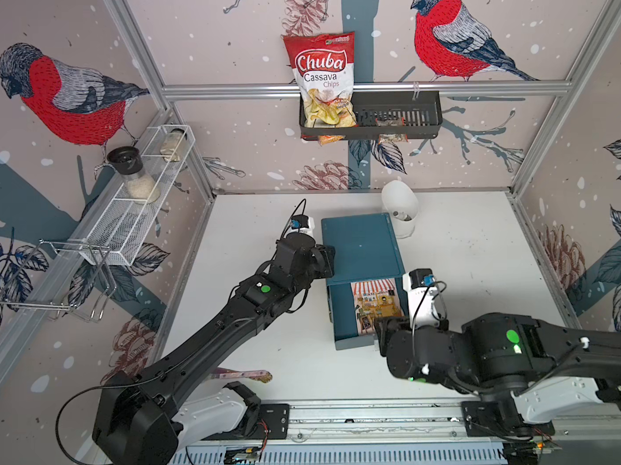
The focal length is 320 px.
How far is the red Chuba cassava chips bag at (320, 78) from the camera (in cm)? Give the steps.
Opposite edges: (318, 31), (322, 126)
True size ≈ 23.7 cm
Size in the image = sqrt((322 - 318)^2 + (126 - 31)^2) = 95 px
Depth = focal length * true size / size in the image = 320 * 23.7 / 95 = 79.8 cm
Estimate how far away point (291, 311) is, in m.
0.634
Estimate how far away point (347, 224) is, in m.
0.841
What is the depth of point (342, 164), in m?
1.201
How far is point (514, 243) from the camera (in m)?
1.076
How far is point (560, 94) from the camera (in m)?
0.953
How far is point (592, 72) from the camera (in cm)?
88.8
